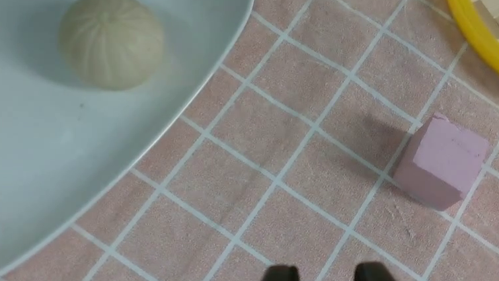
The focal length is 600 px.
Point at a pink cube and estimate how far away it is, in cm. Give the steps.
Location: (438, 168)
Opposite edges: (420, 201), (461, 128)
Apparent size = √((461 − 420)² + (201 − 128)²) = 84 px
True size ≈ 4.6 cm
Depth = focal length × true size / apparent size = 600 × 4.6 / 84 = 32.9 cm
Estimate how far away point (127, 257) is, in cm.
30.1
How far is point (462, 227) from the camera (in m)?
0.338
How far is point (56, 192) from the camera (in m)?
0.302
